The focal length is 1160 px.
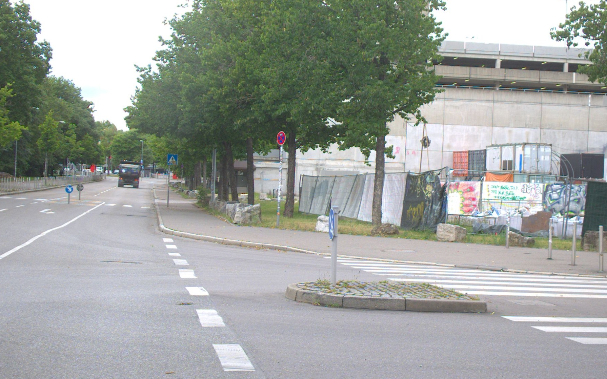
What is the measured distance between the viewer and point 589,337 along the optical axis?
40.0ft

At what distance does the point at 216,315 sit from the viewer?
13166 millimetres

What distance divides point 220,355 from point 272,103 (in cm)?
3305

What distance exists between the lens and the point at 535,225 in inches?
1433

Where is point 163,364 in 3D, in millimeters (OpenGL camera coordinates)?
(-1146, -1428, -9529)

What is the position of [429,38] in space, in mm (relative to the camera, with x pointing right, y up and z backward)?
(4110, 4908, -38023)

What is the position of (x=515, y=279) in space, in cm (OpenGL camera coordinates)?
(379, -160, -2076)

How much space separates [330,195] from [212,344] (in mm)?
42133

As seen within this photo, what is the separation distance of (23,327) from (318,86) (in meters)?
26.3

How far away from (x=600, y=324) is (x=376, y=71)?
2266 centimetres

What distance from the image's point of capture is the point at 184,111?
5355 centimetres

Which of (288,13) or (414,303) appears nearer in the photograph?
(414,303)

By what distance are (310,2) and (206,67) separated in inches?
583

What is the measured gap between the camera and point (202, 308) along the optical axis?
14037 mm

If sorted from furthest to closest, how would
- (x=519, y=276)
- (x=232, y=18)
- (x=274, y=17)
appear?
(x=232, y=18) > (x=274, y=17) > (x=519, y=276)

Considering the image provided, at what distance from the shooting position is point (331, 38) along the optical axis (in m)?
36.6

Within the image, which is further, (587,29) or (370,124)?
(370,124)

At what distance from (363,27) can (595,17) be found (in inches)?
313

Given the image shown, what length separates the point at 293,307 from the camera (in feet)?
46.4

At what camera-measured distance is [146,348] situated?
10490 mm

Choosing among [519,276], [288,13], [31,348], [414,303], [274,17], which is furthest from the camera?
[274,17]

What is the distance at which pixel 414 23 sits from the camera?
36.3 meters

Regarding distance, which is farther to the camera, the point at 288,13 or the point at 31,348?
the point at 288,13
